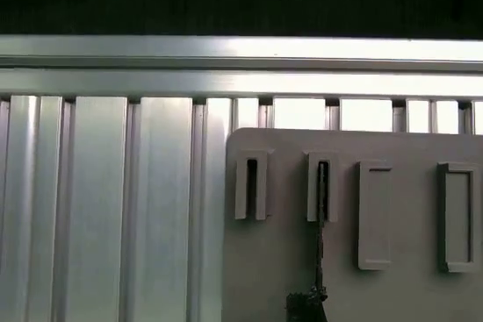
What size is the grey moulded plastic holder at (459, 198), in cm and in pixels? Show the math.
Real span ~ 5.8 cm
Opposite edges: (459, 163), (459, 272)
Apparent span = 272 - 163 = 109 px
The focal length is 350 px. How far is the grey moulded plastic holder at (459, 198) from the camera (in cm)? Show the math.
Distance = focal length * real span / apparent span = 350 * 5.8 / 109 = 18.6 cm
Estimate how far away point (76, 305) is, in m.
0.20
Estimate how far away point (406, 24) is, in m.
1.04
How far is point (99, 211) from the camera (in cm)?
20.3
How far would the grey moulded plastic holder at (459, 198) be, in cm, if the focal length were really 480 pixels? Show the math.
Distance = focal length * real span / apparent span = 480 * 5.8 / 109 = 25.5 cm
